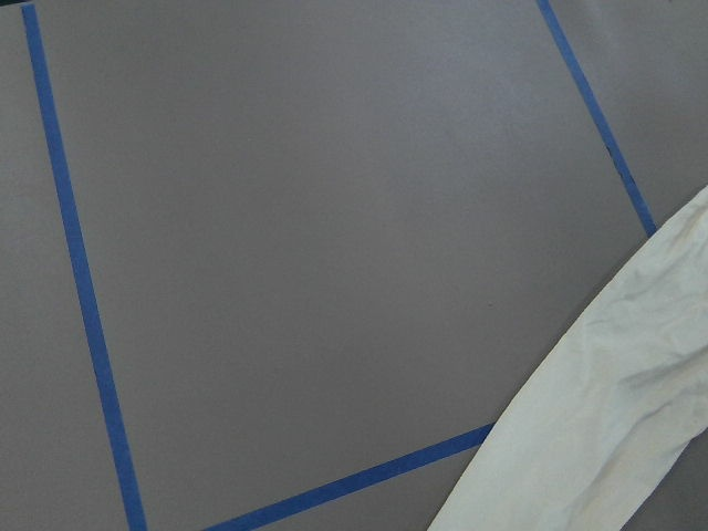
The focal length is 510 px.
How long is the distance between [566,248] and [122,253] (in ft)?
1.026

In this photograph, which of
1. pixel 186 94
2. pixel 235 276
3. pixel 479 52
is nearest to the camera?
pixel 235 276

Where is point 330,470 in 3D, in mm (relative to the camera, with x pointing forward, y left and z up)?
(322, 15, -127)

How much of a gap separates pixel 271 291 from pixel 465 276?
136 millimetres

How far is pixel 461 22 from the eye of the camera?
41.9 cm

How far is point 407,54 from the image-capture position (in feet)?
1.331

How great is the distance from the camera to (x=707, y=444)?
0.353m

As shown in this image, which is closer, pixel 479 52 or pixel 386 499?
pixel 386 499

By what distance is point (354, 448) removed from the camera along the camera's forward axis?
327 millimetres

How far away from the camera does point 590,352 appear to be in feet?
1.166

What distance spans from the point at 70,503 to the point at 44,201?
193mm

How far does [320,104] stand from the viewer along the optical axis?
1.266 ft

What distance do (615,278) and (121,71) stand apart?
0.390m

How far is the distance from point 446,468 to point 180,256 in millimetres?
223

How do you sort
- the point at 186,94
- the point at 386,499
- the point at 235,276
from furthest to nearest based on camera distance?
1. the point at 186,94
2. the point at 235,276
3. the point at 386,499

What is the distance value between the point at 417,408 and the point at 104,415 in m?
0.196

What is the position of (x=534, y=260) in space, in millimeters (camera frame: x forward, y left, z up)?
(373, -131, 6)

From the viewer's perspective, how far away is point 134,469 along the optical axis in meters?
0.310

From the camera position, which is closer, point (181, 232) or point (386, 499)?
point (386, 499)

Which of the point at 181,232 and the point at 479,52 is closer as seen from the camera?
the point at 181,232

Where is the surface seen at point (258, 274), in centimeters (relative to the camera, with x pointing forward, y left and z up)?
(34.8, 6.5, -0.4)

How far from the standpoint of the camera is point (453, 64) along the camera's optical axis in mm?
408

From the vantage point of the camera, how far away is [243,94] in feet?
1.250
